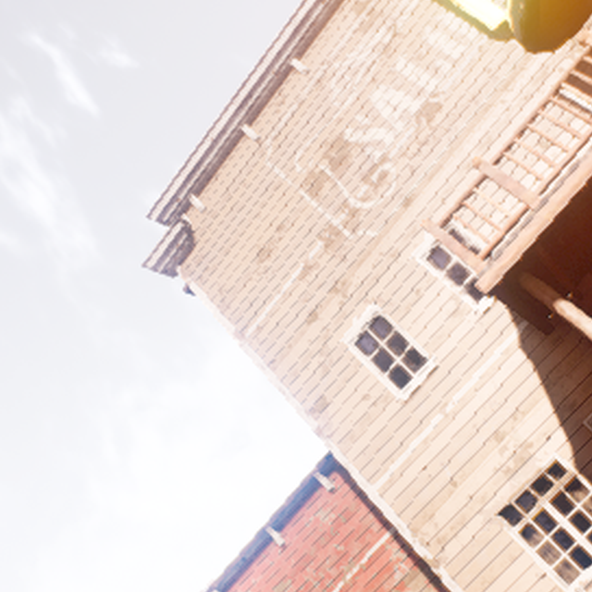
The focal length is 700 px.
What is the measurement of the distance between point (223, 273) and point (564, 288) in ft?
22.7

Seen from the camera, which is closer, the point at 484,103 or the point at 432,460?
the point at 432,460

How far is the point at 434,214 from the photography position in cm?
1244

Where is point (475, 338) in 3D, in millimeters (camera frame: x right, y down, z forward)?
(2986, 713, 11577)

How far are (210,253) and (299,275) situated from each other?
7.78 feet

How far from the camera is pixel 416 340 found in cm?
1211

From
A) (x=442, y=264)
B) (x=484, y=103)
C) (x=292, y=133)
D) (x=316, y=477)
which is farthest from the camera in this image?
(x=442, y=264)

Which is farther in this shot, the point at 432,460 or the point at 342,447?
the point at 342,447

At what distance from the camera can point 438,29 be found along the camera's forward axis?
43.3 feet

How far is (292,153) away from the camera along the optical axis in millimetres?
14348

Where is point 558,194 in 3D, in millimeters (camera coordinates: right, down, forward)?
(3035, -1165, 8097)

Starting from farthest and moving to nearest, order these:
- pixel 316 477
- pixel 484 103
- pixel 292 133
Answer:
pixel 316 477 → pixel 292 133 → pixel 484 103

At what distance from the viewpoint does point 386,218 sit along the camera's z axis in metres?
12.9

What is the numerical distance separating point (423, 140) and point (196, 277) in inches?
218

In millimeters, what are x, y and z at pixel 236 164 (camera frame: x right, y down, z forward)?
(-1288, -2831, 15082)

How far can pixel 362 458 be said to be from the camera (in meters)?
12.2

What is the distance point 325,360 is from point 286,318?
123cm

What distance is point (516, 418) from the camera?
1098 centimetres

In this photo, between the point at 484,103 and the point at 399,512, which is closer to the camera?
the point at 399,512

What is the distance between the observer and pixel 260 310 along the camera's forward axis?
45.8 feet

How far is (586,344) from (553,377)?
2.28 ft

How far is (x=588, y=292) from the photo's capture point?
10827 millimetres

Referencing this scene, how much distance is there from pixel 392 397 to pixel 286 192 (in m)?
4.81
